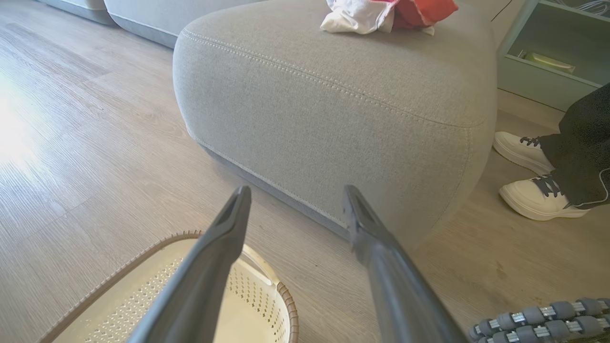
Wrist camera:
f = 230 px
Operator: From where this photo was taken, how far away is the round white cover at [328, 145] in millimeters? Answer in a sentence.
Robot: The camera can't see the round white cover from here.
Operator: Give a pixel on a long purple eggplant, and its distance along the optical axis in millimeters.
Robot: I can't tell, because I don't see any long purple eggplant.
Operator: what depth is the large grey upholstered seat at [334, 109] at
Report lengths in millimeters. Answer in a sentence.
Robot: The range from the camera to the large grey upholstered seat at [334, 109] is 300 mm.
